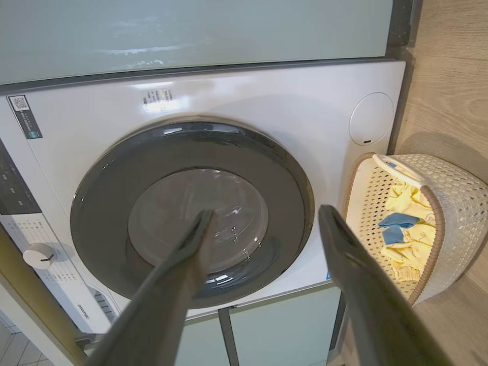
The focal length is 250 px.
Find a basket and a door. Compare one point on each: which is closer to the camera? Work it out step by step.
Basket: at (457, 213), depth ≈ 36.0 cm
Door: at (188, 208), depth ≈ 53.1 cm
Comparison: 36.0 < 53.1
Closer: basket
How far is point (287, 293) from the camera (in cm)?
76.5
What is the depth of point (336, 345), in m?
0.987
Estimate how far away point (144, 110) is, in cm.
40.9
